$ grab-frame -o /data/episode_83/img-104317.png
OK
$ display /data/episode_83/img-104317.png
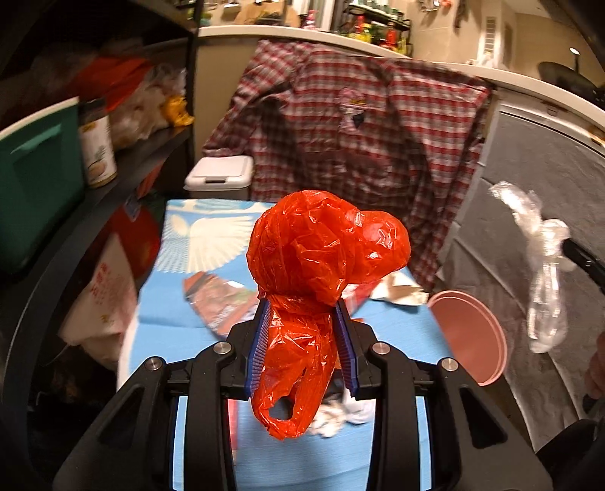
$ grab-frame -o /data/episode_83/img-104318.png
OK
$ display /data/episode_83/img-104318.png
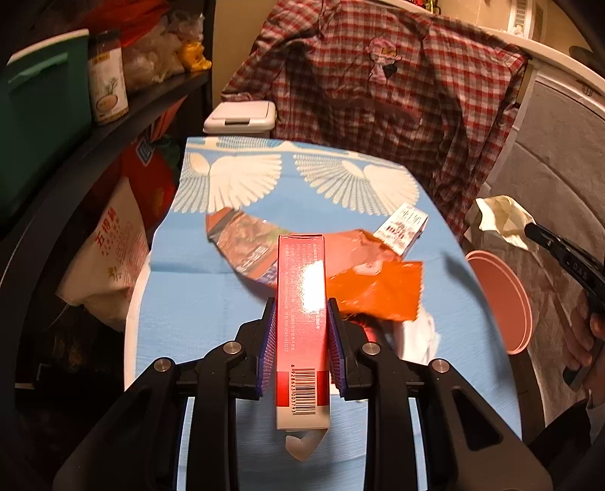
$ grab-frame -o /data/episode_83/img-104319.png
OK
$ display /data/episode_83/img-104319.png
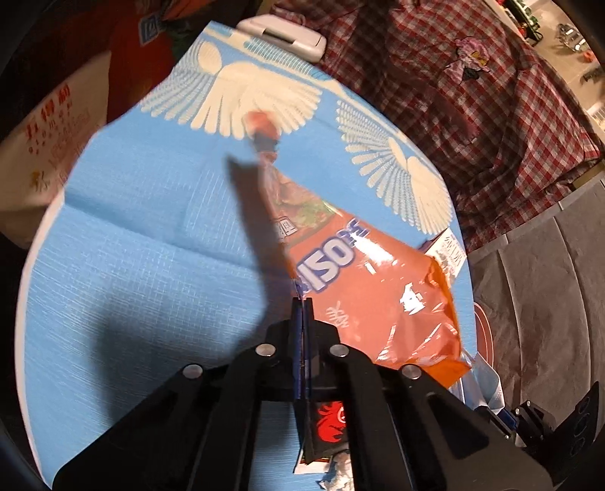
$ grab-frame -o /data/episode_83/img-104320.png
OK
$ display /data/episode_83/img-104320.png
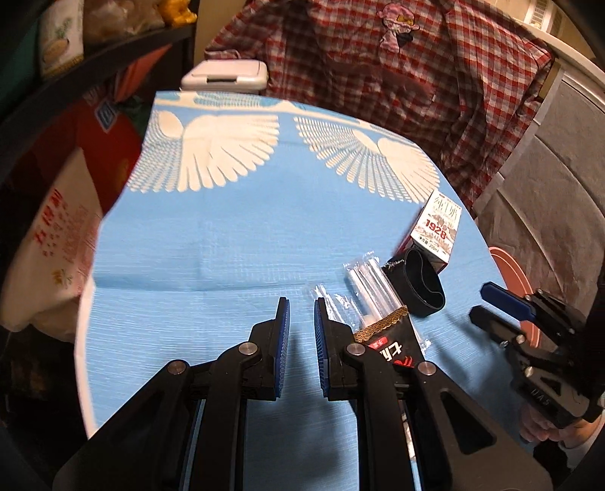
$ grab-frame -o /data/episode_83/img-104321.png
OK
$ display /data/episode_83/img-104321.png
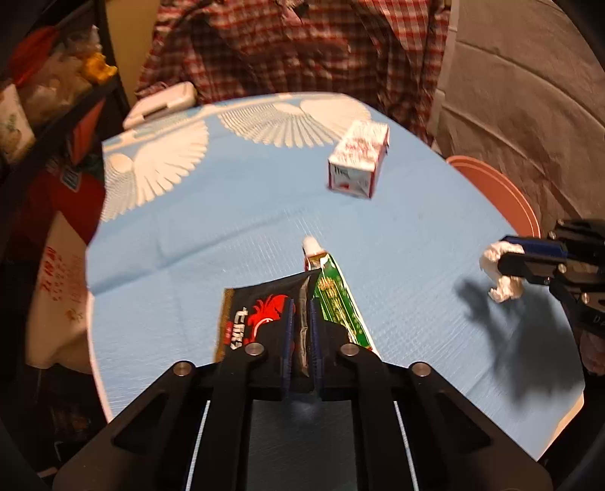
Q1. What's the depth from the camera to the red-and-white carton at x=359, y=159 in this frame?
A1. 219mm

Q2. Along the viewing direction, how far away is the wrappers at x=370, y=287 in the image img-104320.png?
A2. 184mm

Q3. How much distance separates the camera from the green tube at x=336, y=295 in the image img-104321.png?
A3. 173mm

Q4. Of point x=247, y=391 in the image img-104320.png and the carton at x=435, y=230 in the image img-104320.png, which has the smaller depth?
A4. point x=247, y=391 in the image img-104320.png

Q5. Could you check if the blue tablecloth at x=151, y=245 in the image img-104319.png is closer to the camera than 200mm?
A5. yes

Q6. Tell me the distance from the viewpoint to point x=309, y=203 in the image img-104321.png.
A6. 232mm

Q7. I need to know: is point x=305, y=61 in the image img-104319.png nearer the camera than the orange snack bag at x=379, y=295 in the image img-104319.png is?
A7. no

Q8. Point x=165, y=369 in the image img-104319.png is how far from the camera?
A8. 101mm

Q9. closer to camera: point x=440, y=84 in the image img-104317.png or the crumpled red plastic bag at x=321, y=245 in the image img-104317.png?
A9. the crumpled red plastic bag at x=321, y=245 in the image img-104317.png

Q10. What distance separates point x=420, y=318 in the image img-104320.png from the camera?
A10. 190mm

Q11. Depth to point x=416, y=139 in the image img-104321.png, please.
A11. 311mm

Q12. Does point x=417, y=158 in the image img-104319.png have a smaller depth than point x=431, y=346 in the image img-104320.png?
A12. no

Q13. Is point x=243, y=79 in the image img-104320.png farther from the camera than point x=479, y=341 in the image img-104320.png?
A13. yes

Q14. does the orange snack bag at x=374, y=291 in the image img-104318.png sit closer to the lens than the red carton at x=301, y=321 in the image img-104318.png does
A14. no

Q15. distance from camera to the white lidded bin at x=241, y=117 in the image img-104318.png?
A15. 533mm

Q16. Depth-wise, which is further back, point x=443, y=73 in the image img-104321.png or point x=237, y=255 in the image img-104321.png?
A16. point x=443, y=73 in the image img-104321.png

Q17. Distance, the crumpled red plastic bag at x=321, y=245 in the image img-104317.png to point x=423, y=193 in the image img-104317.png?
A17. 624mm

